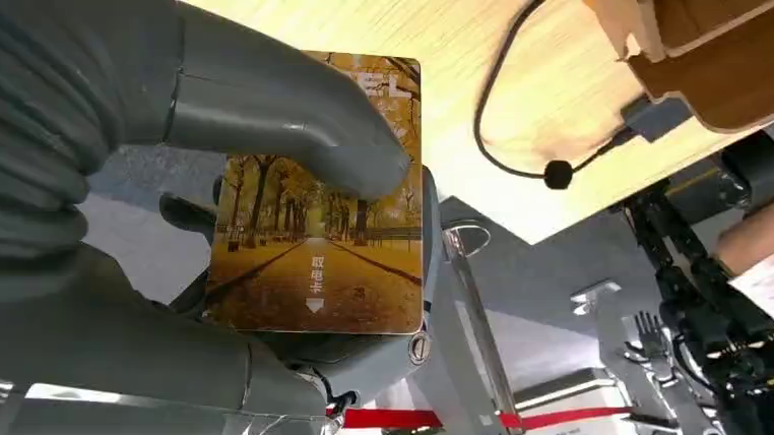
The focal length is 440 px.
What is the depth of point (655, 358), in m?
1.665
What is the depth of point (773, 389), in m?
1.535
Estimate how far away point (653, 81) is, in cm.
15.8
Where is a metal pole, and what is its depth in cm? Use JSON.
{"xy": [454, 246], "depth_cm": 207.1}
